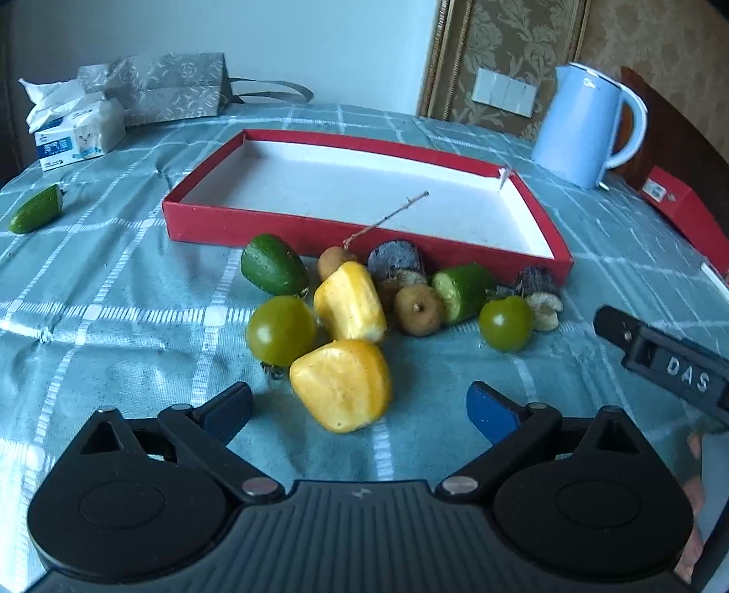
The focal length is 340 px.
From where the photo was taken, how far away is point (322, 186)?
1.044 ft

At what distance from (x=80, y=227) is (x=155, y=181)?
0.098m

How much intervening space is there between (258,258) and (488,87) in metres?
0.781

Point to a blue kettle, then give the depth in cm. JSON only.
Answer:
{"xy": [588, 123], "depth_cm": 45.7}

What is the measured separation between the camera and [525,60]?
61.6 cm

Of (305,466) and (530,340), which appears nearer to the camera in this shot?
(305,466)

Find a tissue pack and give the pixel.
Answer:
[78,132]

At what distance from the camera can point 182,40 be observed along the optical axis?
55.0cm

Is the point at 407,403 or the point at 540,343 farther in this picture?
the point at 540,343

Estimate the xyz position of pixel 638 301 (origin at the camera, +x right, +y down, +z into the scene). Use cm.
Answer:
(29.6, -0.3, 27.5)

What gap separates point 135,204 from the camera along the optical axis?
0.864 feet

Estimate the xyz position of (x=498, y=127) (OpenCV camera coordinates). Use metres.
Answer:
(0.354, -0.455, 0.747)

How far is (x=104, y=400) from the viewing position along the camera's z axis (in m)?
0.133

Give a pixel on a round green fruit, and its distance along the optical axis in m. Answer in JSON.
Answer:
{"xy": [281, 331], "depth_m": 0.153}

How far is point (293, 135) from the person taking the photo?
352mm

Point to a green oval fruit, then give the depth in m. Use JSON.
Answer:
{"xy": [274, 263], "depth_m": 0.194}

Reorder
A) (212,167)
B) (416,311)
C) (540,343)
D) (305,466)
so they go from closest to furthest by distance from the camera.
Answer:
(305,466) < (416,311) < (540,343) < (212,167)

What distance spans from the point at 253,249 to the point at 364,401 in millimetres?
113

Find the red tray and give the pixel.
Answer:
(255, 229)

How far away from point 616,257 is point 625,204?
13.86 inches

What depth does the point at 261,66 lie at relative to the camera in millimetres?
642

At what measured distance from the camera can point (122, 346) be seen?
0.159 metres
